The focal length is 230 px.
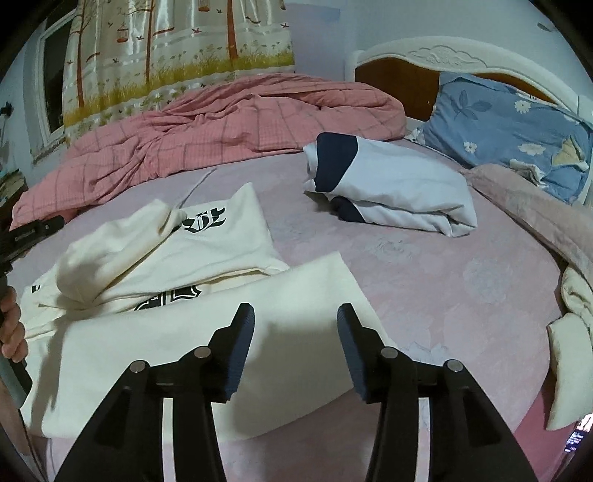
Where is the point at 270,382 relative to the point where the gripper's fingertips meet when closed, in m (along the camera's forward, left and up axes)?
(0.026, 0.021, -0.066)

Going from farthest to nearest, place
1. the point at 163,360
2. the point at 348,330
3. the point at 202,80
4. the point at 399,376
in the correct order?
the point at 202,80 > the point at 163,360 > the point at 348,330 > the point at 399,376

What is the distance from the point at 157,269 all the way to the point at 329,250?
0.756 feet

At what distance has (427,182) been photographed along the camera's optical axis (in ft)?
0.98

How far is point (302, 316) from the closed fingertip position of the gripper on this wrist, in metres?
0.06

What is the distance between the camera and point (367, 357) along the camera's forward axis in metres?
0.08

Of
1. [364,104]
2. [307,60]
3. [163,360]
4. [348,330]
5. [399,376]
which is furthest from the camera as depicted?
[307,60]

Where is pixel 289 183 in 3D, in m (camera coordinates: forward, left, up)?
(0.480, 0.014, 0.144)

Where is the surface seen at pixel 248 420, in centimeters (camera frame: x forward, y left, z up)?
(13.7, 3.6, -13.0)

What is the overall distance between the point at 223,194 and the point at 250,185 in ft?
0.31

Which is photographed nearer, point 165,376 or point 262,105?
point 165,376

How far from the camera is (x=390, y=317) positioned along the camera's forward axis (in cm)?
21.1

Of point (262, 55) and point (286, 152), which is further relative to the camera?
point (262, 55)

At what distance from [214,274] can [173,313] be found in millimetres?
66

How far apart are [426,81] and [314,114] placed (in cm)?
62.2

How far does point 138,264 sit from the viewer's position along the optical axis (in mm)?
275

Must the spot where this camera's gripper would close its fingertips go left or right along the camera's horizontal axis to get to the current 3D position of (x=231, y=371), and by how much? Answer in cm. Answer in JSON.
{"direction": "left", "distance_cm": 2.4}

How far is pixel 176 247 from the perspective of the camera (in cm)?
29.8

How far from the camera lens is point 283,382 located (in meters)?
0.15

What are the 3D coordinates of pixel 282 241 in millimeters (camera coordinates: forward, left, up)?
(328, 19, 13)

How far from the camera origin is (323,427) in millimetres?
134

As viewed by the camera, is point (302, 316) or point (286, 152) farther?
point (286, 152)

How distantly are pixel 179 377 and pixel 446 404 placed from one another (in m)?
0.09

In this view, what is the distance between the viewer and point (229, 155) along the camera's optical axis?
1.948 feet

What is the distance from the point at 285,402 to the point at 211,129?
67.7 cm

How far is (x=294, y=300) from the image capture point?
193 millimetres

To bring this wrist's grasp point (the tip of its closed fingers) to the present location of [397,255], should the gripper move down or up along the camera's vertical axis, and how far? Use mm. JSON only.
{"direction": "up", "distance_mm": 30}
